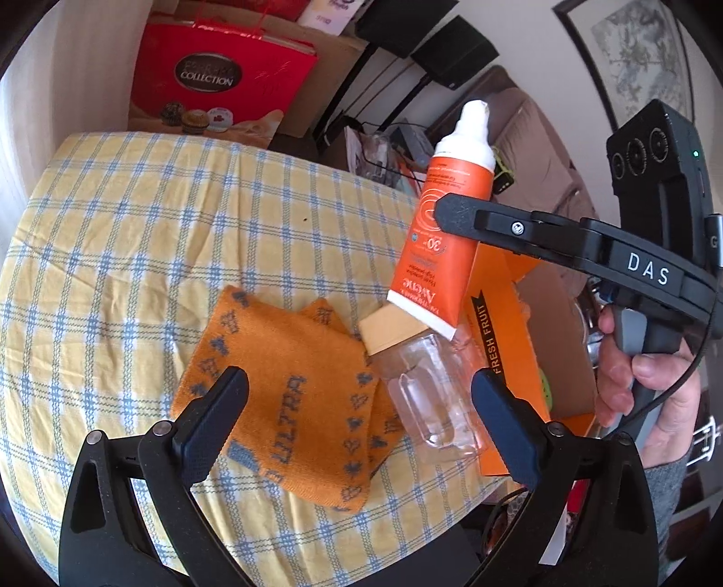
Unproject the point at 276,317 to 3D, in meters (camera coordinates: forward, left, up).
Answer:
(0.171, 0.052, -0.017)

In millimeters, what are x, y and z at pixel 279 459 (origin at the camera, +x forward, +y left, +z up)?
(128, 43, -92)

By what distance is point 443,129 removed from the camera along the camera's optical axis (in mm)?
880

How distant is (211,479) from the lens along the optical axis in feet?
0.388

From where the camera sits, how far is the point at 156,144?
18.1cm

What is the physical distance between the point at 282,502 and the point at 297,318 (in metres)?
0.125

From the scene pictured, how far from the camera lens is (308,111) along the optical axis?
0.513 m

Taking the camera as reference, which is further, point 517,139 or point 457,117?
point 457,117

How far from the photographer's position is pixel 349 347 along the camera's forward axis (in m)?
0.190

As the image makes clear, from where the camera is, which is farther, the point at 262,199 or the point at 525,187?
the point at 525,187

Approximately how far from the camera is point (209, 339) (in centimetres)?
14.7

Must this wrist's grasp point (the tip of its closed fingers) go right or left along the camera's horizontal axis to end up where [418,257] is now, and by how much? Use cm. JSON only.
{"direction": "right", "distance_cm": 3.1}

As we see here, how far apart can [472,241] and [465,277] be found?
0.058 ft

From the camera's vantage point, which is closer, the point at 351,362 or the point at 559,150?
the point at 351,362

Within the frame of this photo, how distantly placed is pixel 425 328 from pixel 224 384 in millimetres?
122

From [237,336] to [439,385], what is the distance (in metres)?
0.129

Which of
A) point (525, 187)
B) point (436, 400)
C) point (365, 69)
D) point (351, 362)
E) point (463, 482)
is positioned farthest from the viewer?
point (525, 187)

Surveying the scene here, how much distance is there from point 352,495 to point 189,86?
0.552 metres

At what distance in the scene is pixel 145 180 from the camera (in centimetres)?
16.6

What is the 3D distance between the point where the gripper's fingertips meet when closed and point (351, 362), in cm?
6.0

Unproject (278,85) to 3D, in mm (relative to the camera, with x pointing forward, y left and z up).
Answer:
(356, 133, 341)

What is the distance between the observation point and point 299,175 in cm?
26.6

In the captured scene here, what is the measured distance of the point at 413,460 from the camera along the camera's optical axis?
0.198 metres

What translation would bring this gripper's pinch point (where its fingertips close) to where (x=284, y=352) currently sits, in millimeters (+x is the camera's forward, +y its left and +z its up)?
(34, 45, -3)

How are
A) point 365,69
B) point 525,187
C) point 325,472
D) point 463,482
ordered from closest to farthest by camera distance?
point 325,472
point 463,482
point 365,69
point 525,187

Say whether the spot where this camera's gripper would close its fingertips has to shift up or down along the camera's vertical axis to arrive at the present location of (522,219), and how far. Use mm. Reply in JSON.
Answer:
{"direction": "up", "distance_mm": 64}

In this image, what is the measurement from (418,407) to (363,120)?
996 millimetres
